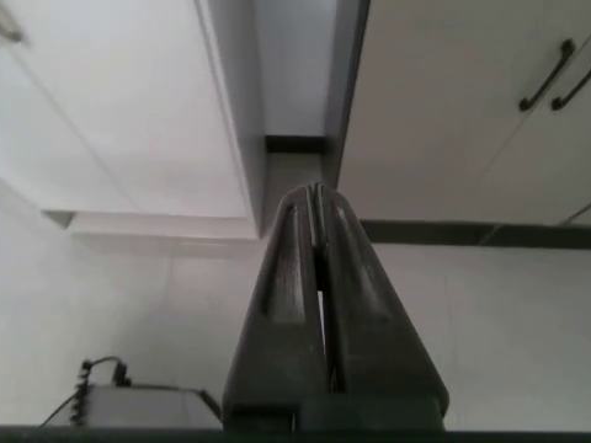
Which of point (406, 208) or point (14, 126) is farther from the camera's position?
point (406, 208)

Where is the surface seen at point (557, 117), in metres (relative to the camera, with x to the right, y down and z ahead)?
(0.486, -0.194, 0.763)

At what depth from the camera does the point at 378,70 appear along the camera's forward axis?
0.64 meters

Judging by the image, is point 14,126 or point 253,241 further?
point 253,241

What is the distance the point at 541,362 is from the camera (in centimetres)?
107.5

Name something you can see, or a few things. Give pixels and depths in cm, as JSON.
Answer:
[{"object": "white cabinet", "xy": [127, 111], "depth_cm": 75.8}]

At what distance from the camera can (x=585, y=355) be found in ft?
3.58

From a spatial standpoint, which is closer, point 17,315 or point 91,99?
point 91,99

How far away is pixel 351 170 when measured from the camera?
0.95 meters

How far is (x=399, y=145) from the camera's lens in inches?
33.62

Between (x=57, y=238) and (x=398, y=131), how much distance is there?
37.04 inches

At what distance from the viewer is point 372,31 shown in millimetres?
562

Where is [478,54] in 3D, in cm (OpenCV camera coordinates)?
(27.2, -24.9, 60.7)

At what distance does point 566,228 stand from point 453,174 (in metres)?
0.44

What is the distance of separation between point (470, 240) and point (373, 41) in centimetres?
78.5

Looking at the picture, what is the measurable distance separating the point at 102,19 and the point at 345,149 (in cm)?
50.3

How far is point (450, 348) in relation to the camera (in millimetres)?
1071

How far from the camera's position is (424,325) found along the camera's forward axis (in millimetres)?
1079
